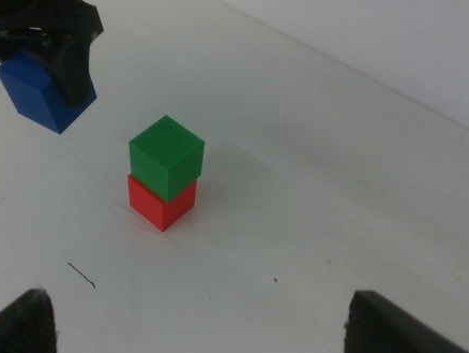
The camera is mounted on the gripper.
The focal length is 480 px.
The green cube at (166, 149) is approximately 6.7 cm in width.
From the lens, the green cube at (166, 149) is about 43.5 cm away.
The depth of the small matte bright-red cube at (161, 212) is 48.3 cm.
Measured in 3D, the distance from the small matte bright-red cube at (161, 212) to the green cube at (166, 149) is 7.6 cm.
